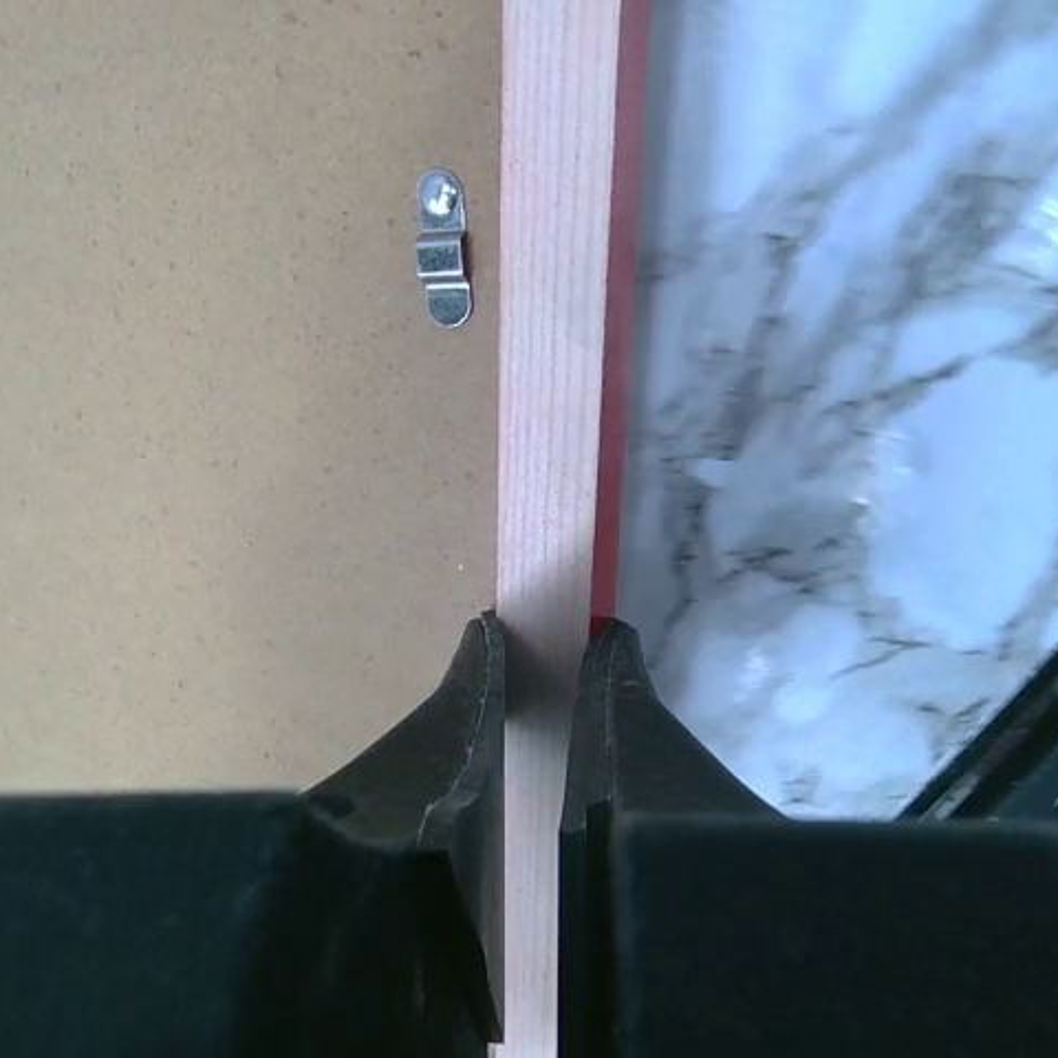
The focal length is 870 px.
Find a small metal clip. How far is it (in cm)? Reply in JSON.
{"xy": [444, 276], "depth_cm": 15.2}
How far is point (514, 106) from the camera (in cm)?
11.6
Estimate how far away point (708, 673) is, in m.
0.177
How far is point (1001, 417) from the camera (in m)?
0.150
